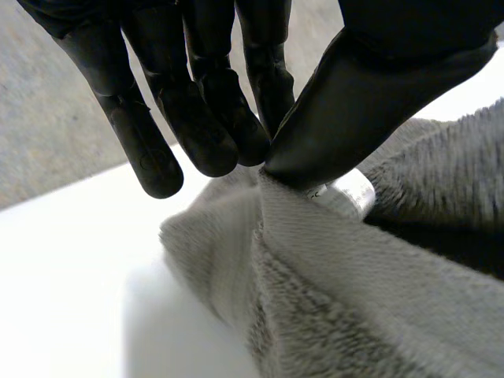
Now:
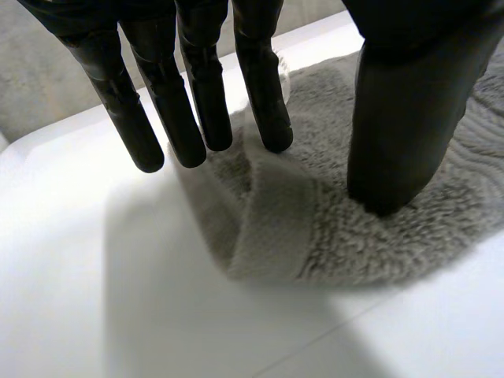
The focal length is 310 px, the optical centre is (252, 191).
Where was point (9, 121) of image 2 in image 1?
out of view
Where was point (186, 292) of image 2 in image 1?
out of view
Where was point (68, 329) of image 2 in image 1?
out of view
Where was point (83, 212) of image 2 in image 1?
out of view
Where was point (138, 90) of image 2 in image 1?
[17, 205]
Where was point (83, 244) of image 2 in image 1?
out of view
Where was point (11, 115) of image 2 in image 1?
out of view
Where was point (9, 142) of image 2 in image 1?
out of view
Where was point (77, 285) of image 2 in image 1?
out of view
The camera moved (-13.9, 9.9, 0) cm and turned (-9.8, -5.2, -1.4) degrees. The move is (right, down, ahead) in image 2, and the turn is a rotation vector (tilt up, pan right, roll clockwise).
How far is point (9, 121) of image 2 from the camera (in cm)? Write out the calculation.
Match in image 1: out of view, so can't triangulate
Depth ≈ 48.7 cm
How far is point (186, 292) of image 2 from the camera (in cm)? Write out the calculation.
Match in image 1: out of view, so can't triangulate
Depth ≈ 12.0 cm
